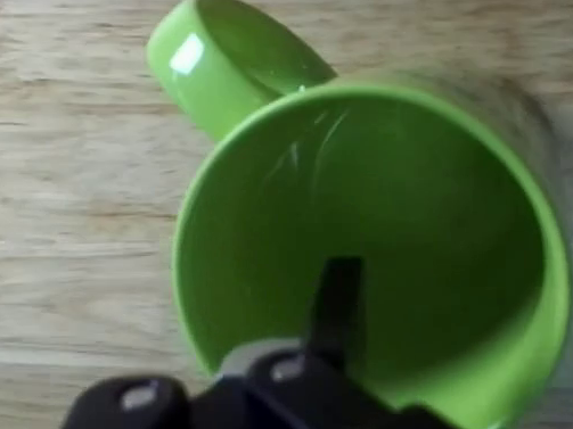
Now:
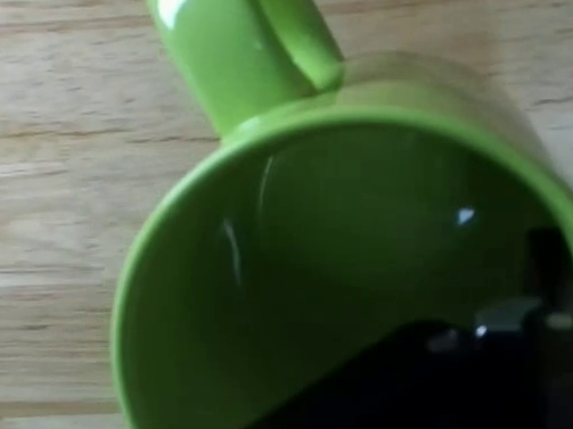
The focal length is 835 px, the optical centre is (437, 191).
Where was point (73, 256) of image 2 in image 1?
[152, 340]
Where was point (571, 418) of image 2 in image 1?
on the gripper
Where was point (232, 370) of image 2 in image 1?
out of view
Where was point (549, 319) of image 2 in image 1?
on the gripper
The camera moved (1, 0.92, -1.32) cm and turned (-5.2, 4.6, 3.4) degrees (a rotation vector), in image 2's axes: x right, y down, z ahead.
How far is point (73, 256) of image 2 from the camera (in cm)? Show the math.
Same point in image 1: (152, 340)
Lens distortion: small
Corrected for the turn = (152, 340) rotated by (5.2, -4.6, -3.4) degrees = (87, 285)
Parallax in y = 285 - 256 = 29 px
Pixels from centre = 285 - 191 = 94 px
Depth = (focal length * move down - pixels from centre * move ahead) / parallax = (835 * 0.92 - 94 * (-1.32)) / 29 = (768.2 - (-124.08)) / 29 = 892.28 / 29 = 30.8 cm
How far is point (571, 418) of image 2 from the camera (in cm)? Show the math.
Same point in image 1: it moves with the camera, so can't triangulate
Estimated depth: about 9.7 cm
